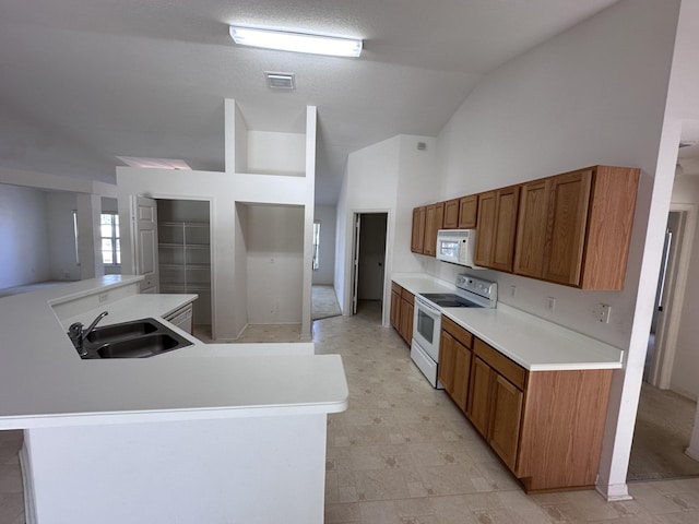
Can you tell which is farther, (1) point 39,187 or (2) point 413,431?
(1) point 39,187

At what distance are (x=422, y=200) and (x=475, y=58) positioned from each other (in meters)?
2.20

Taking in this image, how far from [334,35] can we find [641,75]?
235 cm

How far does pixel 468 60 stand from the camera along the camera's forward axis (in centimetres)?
315

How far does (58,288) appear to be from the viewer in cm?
244

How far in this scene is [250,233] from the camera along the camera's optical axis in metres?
4.97

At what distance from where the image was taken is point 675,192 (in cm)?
291

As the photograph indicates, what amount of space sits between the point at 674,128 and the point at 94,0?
435 centimetres

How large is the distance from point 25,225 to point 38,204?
0.66 m

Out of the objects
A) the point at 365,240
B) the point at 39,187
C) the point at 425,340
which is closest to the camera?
the point at 425,340

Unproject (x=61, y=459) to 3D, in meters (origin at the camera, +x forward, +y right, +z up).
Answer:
(1.00, -0.99, -0.68)

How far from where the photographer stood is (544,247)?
2031 millimetres

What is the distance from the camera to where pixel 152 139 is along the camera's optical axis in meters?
5.03

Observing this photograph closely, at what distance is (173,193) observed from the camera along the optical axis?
3930 mm

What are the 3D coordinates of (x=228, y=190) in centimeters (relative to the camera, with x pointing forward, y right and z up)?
(402, -168, 100)

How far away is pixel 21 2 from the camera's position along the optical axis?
2498mm

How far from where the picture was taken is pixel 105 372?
1124 millimetres

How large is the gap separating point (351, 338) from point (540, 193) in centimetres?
325

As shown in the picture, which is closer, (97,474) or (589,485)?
(97,474)

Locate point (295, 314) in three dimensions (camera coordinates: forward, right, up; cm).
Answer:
(523, -98, -96)

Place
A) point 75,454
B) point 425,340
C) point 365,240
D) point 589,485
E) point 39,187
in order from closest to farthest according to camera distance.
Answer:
point 75,454, point 589,485, point 425,340, point 39,187, point 365,240

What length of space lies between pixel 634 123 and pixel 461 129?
244cm

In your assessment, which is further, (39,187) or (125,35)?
(39,187)
